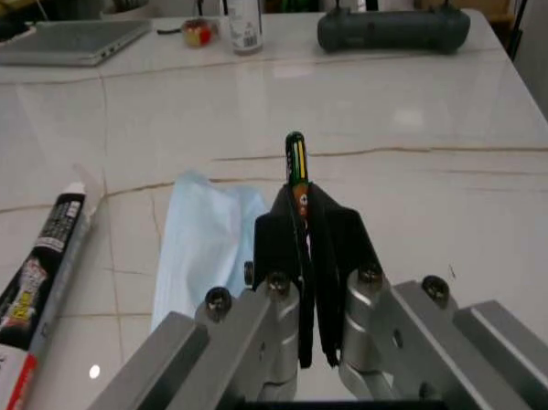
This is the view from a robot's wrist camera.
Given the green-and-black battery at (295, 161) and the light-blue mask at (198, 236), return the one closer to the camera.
the green-and-black battery
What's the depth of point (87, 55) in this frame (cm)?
about 56.8 centimetres
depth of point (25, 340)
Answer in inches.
about 7.3 inches
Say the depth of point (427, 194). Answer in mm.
about 263 millimetres
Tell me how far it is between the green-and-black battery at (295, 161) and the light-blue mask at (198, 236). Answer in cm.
about 7.5 centimetres
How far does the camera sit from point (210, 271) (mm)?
about 173 millimetres
